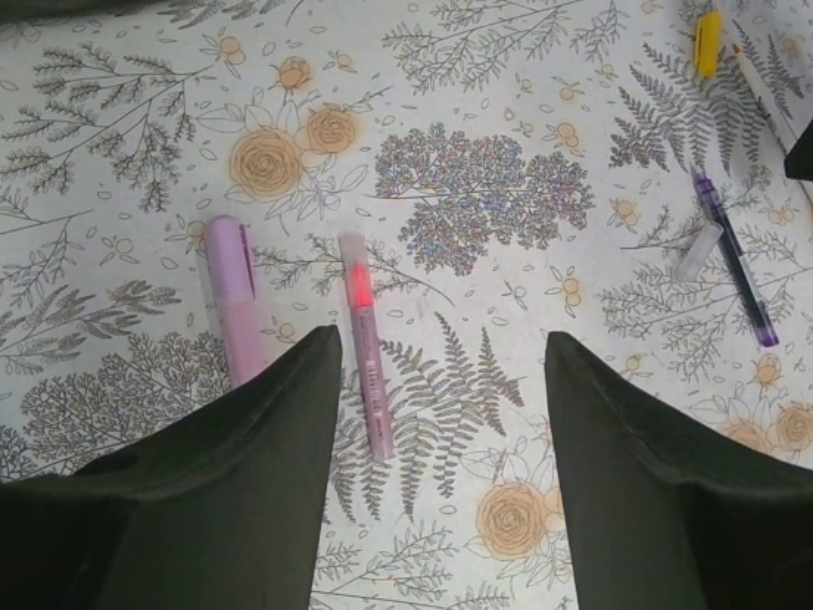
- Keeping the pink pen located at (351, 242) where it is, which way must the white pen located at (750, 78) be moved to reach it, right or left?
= left
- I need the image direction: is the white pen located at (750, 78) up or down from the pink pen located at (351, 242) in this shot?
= up
